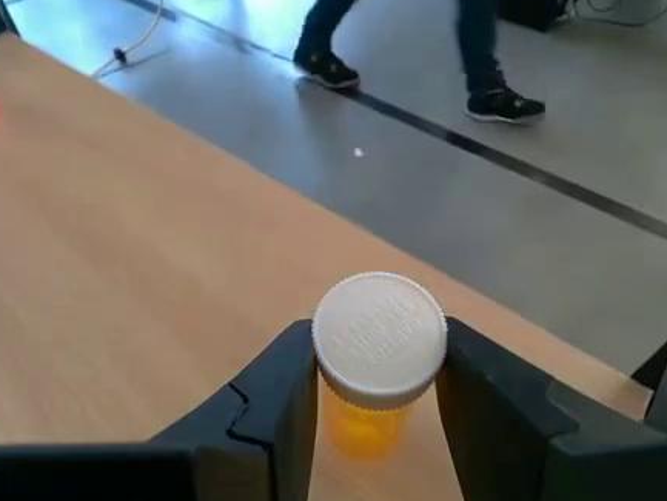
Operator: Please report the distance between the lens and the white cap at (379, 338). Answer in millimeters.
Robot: 93
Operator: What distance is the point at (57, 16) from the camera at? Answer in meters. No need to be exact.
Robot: 2.31
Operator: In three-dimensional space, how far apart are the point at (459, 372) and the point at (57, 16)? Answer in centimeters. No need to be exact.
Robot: 280
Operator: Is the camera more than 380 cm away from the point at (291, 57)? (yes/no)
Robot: no
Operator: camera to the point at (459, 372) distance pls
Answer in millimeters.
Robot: 86
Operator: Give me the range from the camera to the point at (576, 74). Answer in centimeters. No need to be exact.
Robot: 202
